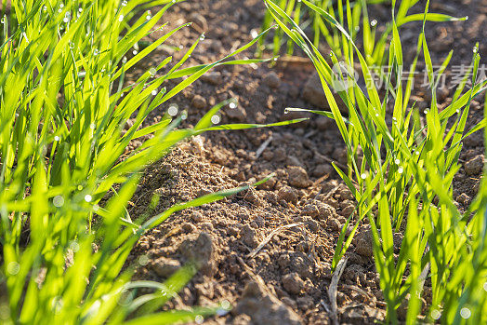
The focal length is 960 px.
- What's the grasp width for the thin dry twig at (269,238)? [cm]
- 0.3 centimetres.
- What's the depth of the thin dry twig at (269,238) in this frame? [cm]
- 56.9 centimetres.
